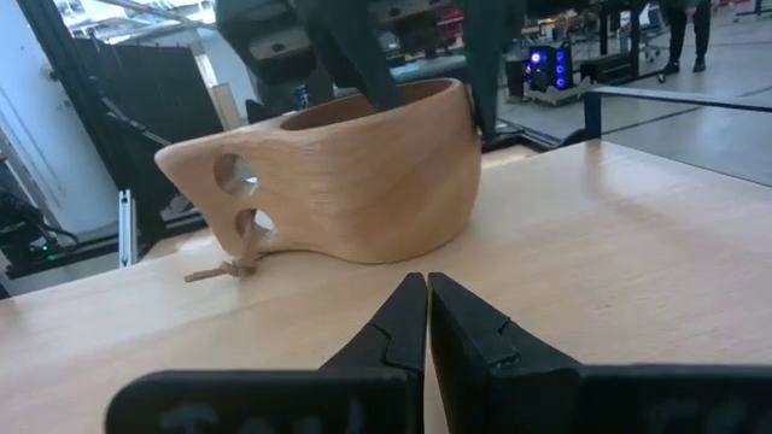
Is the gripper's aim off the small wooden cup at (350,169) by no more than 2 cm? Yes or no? No
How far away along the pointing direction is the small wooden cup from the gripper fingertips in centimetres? About 4.7 cm
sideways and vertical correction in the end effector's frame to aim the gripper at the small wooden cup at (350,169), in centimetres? Left: 2.4 cm and up: 2.2 cm
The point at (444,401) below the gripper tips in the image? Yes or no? Yes
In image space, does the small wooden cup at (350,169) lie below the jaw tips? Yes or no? No
